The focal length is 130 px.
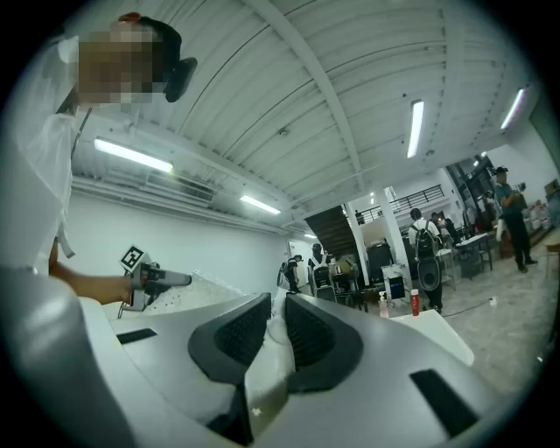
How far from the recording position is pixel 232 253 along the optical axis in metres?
3.369

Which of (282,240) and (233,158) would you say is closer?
(233,158)

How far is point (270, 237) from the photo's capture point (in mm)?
4788

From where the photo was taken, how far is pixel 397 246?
7.687 ft

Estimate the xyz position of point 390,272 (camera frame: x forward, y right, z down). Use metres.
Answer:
(2.052, 2.128, 0.860)

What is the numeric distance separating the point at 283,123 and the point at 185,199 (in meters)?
2.163

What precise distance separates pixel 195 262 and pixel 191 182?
1.661m

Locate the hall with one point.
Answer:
(424, 249)

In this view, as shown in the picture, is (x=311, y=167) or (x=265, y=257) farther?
(x=265, y=257)

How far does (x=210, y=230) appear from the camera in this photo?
3044 mm

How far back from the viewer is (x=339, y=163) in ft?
7.459

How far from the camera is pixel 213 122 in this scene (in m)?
1.281

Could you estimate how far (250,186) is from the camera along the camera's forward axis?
265.5cm

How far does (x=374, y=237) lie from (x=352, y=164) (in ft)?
9.002

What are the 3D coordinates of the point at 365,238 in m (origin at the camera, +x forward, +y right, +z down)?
(4.076, 2.899, 0.353)

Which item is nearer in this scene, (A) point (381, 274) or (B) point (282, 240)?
(A) point (381, 274)

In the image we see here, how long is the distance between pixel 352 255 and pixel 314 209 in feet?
6.012

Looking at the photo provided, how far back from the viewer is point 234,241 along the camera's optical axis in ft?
11.555
